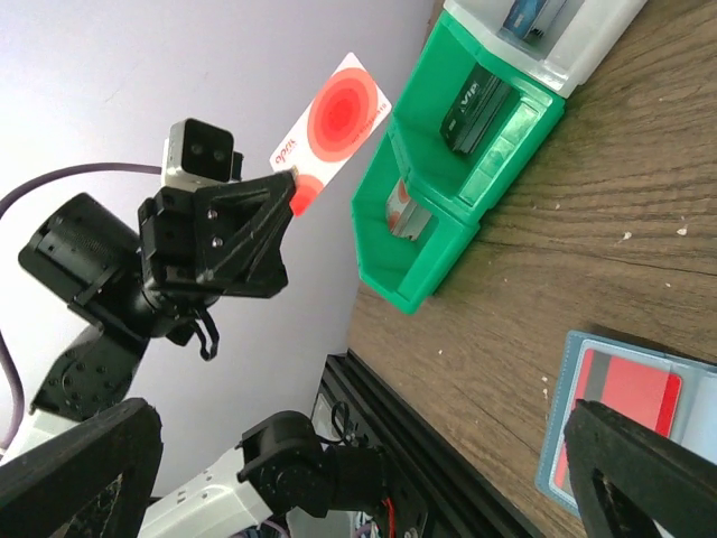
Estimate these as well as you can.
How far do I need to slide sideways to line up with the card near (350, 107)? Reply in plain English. Taken left-right from the claw, the card near (350, 107) is located 0.3 inches to the left.
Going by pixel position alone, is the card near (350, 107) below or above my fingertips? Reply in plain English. In the picture, the card near (350, 107) is above the fingertips.
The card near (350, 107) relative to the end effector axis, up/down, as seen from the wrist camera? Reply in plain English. In the eye-in-hand camera, the up/down gap between the gripper's aim and the card near (350, 107) is 2.0 inches up.
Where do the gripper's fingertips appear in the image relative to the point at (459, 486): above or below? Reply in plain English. The gripper's fingertips appear above the point at (459, 486) in the image.
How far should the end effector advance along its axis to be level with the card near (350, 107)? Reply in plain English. Looking down the gripper's axis, the fingertips are behind the card near (350, 107) by 7.2 inches.
